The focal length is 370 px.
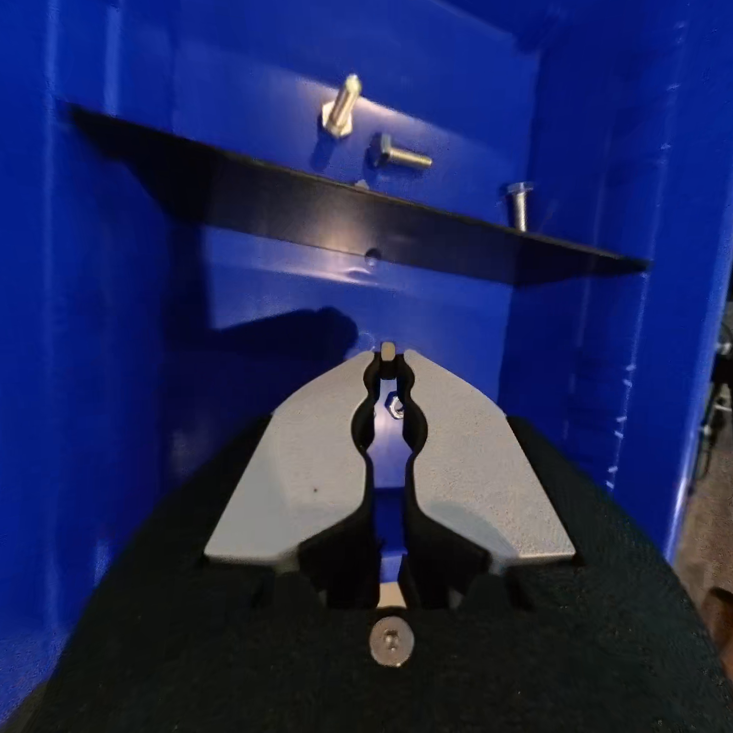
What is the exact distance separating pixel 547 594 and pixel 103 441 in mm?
132

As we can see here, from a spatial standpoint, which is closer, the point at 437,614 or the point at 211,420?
the point at 437,614

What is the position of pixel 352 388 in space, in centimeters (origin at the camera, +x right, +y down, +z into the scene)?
(-0.3, 0.7, 10.5)

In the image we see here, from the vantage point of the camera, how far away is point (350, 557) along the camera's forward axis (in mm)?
69

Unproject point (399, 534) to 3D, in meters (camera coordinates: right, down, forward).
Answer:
(0.017, 0.084, 0.177)

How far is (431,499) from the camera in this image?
2.75 inches

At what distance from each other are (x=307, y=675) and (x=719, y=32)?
0.237 meters

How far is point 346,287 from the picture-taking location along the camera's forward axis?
193 millimetres

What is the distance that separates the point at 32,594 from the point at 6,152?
102 millimetres

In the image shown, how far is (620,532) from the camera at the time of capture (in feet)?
0.201

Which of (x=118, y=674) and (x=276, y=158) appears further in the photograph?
(x=276, y=158)

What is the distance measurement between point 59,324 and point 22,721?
193mm

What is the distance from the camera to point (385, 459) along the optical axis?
0.209m

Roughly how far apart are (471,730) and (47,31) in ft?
0.503

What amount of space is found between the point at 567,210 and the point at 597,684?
0.688 feet

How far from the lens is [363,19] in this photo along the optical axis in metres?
0.187

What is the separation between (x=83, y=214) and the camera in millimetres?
109

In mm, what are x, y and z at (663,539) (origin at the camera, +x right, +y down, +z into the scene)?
(122, 71, 138)

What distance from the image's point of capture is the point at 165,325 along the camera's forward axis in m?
0.168

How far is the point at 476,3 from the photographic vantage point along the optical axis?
195 mm
